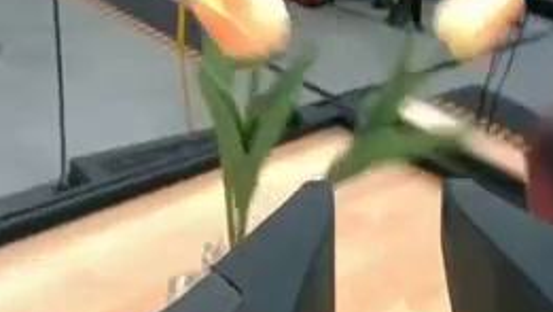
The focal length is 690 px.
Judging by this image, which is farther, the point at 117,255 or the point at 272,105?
the point at 117,255

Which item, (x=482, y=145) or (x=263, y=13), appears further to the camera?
(x=482, y=145)

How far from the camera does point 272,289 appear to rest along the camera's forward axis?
0.068m

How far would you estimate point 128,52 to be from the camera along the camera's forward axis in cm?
321.0

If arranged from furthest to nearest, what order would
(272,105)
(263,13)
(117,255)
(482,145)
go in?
(482,145) > (117,255) > (272,105) > (263,13)

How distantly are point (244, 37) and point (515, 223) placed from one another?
0.672 ft

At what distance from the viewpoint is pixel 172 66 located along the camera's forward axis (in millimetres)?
3145

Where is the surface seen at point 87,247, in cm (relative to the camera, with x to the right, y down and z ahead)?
(-15.8, 7.5, 61.0)

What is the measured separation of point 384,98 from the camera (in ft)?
1.188

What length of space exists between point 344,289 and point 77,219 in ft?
0.809

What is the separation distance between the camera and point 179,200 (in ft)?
2.285

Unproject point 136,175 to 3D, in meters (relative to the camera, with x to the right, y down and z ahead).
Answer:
(-0.136, 0.017, 0.698)

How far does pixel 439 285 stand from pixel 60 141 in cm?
200.5

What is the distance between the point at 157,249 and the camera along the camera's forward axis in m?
0.625

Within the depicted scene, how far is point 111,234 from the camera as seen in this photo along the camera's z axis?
0.633 meters

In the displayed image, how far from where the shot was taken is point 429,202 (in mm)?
767

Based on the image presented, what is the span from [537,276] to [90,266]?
0.552 meters

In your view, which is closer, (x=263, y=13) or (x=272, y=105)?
(x=263, y=13)

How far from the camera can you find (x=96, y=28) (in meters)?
3.382

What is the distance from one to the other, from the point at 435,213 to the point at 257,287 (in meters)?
0.701

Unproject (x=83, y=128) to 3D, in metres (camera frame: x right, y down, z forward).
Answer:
(-0.681, -0.104, 2.530)

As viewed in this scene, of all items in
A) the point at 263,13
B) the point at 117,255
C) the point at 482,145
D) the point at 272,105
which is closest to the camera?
the point at 263,13

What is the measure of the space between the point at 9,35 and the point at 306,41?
147.2 centimetres
